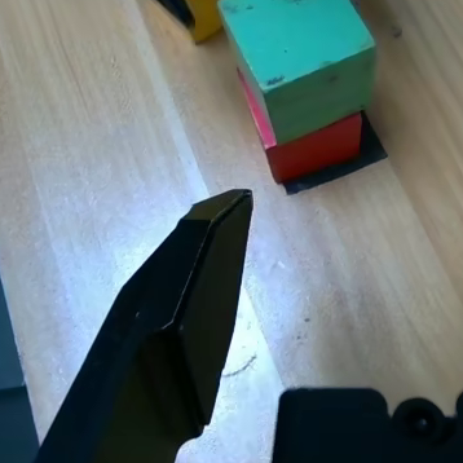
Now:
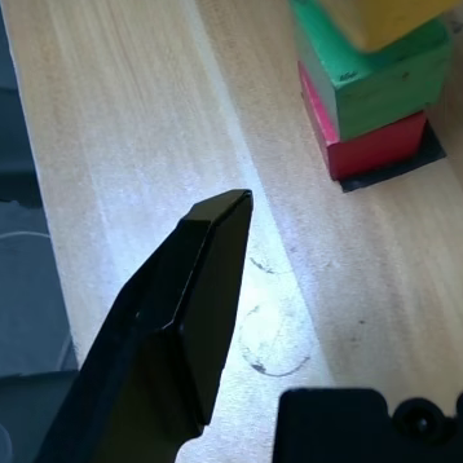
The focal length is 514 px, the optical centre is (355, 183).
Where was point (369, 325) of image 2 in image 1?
[314, 322]
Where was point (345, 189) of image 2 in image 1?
[289, 191]
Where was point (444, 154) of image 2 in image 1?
[385, 155]
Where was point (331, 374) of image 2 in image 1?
[278, 372]
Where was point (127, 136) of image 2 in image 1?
[72, 145]
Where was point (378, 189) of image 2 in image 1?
[321, 190]
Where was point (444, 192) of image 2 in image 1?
[385, 191]
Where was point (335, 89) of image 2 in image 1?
[263, 94]
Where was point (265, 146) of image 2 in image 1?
[211, 152]
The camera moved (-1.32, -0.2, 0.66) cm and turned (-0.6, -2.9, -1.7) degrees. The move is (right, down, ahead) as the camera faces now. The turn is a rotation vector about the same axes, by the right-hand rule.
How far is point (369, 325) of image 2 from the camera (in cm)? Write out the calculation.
In image 1: (314, 322)
Lens distortion: small
With the camera's turn undone = (314, 322) rotated by (0.6, 2.9, 1.7) degrees = (336, 315)
Shift in x = 336 − 369 = -33 px
Pixels from centre = 336 − 355 = -19 px
Depth = (focal length × move right − pixels from centre × move ahead) / shift = (514 × (-1.32) − (-19) × 0.66) / (-33) = (-678.48 − (-12.54)) / (-33) = -665.94 / (-33) = 20.2 cm
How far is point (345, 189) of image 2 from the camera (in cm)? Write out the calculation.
In image 1: (289, 191)
Lens distortion: small
With the camera's turn undone = (289, 191) rotated by (0.6, 2.9, 1.7) degrees = (315, 184)
Shift in x = 315 − 345 = -30 px
Pixels from centre = 315 − 355 = -40 px
Depth = (focal length × move right − pixels from centre × move ahead) / shift = (514 × (-1.32) − (-40) × 0.66) / (-30) = (-678.48 − (-26.4)) / (-30) = -652.08 / (-30) = 21.7 cm
